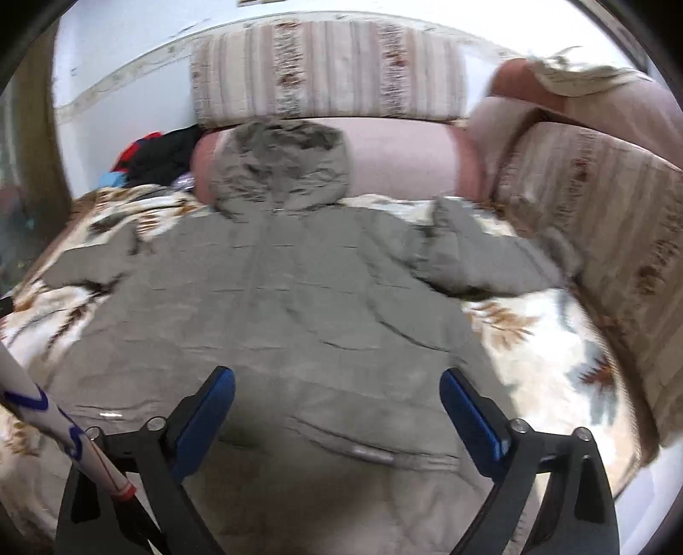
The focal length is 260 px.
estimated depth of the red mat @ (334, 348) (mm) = Not visible.
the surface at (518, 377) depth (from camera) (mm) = 240
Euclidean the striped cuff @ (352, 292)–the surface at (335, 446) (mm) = Not visible.
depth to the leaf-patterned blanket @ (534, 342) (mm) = 279
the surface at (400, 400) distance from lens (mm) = 204
